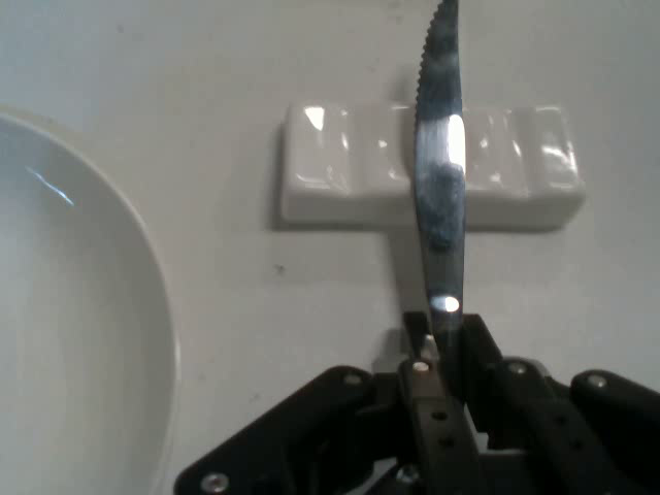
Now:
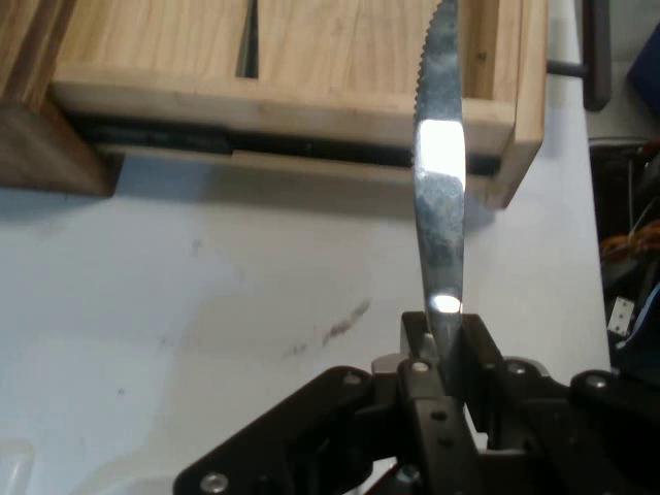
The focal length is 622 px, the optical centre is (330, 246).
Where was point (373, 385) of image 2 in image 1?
on the gripper
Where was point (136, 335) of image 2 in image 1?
out of view
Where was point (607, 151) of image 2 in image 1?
out of view
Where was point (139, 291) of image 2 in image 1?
out of view
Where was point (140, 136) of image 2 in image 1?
out of view
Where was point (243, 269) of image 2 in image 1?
out of view
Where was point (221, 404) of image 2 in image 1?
[40, 40]
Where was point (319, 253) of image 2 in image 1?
out of view
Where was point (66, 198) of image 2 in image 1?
out of view
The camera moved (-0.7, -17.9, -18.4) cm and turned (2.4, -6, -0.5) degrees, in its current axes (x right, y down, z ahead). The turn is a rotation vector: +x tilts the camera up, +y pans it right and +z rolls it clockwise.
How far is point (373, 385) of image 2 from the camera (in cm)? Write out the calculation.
Same point in image 1: it moves with the camera, so can't triangulate
Depth by eye ≈ 13.8 cm
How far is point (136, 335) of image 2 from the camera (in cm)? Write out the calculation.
Same point in image 1: out of view, so can't triangulate
Depth by eye ≈ 45.8 cm
